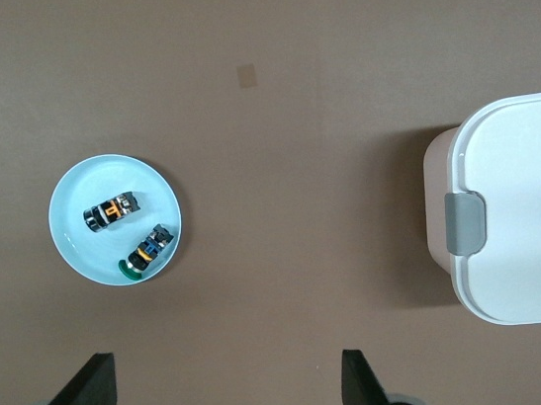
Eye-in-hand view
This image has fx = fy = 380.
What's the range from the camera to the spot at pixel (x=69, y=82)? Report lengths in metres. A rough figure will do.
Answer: The depth is 0.52 metres.
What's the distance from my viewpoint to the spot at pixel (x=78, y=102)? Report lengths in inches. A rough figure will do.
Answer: About 21 inches.
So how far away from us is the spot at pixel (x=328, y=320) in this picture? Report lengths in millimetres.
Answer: Close to 565 millimetres.
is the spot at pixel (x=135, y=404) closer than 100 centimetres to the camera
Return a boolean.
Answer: True
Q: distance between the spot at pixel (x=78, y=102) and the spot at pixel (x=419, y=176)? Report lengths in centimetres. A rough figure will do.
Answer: 48 centimetres or so.
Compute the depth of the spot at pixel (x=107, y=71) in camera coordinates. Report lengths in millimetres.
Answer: Roughly 517 millimetres from the viewpoint.
